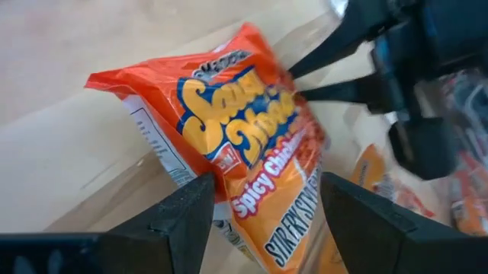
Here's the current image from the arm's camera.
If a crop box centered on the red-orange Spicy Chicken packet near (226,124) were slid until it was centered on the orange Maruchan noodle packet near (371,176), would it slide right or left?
right
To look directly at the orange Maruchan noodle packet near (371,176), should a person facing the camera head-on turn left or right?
left
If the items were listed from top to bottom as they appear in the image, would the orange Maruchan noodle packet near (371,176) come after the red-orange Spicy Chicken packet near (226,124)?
yes
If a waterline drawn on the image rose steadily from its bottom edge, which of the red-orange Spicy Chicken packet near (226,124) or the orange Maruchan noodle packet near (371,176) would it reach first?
the orange Maruchan noodle packet
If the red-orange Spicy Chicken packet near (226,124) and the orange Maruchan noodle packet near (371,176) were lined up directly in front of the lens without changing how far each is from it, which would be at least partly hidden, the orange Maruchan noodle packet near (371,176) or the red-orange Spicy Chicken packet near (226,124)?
the orange Maruchan noodle packet
